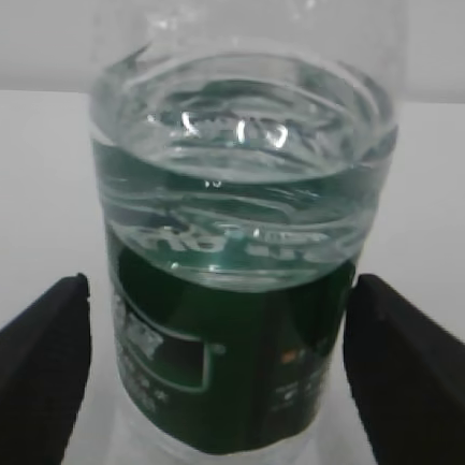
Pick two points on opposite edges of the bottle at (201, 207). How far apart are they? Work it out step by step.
Physical span ≈ 12.8 cm
Edge pixels: (102, 207), (377, 207)
Apparent span = 377 − 102 = 275 px
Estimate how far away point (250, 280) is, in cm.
9.5
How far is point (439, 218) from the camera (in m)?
0.243
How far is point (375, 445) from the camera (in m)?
0.102
